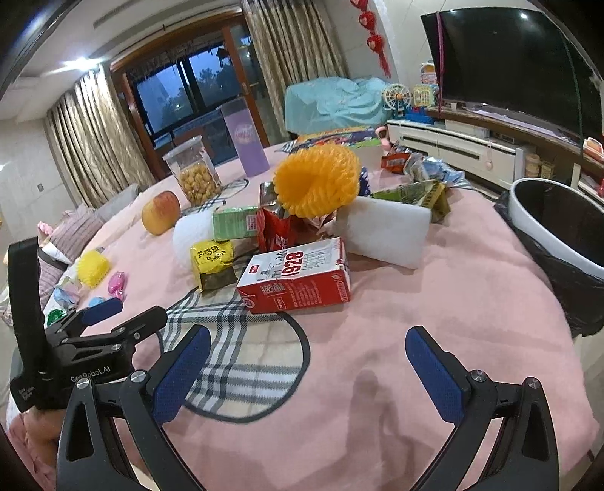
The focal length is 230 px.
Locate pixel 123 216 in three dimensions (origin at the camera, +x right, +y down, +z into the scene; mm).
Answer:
(-1493, -370, 1430)

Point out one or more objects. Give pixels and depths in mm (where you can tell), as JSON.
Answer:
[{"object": "orange foam net", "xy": [317, 181]}, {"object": "red bag", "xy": [278, 230], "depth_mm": 211}]

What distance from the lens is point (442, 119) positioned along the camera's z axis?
1152 millimetres

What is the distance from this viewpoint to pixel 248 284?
17.7 centimetres

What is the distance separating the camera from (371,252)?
0.194 meters

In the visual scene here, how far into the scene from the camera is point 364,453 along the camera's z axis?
9.3cm

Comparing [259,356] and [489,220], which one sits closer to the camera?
[259,356]

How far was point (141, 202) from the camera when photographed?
4.931ft

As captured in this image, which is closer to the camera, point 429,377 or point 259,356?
point 429,377

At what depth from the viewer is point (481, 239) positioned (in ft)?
0.587

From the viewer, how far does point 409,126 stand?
136.7 centimetres

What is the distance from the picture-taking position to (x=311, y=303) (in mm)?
179

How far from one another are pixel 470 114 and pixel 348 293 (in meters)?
1.483

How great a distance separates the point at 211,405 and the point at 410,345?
13.9cm

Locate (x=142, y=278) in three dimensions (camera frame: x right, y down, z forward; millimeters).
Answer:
(-262, 26, 302)

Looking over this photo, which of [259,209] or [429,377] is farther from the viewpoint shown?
[259,209]

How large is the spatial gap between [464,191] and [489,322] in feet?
0.668

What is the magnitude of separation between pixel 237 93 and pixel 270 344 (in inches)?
157.71
